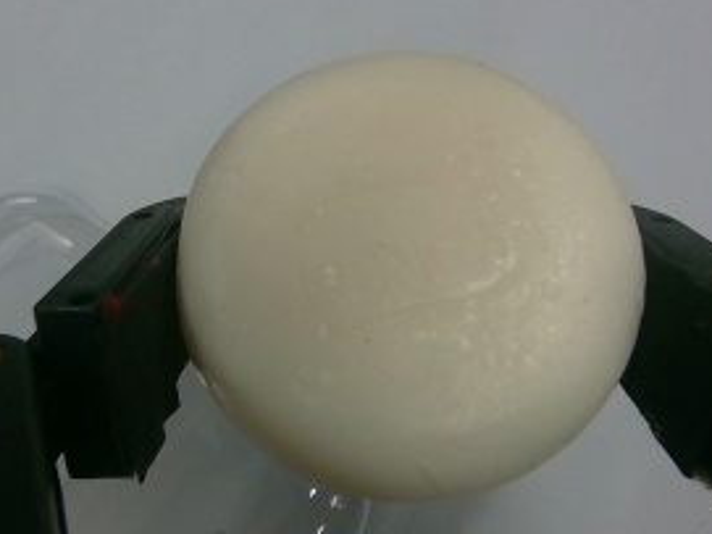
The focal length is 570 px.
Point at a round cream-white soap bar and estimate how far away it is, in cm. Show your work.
Location: (413, 256)
Opposite edges: (179, 276), (642, 276)
Apparent span = 642 - 179 = 463 px
Actual span ≈ 6.2 cm
Distance from the camera = focal length × actual span / apparent span = 570 × 6.2 / 463 = 7.6 cm
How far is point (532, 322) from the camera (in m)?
0.07
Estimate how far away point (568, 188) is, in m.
0.07
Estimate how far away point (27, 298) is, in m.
0.16
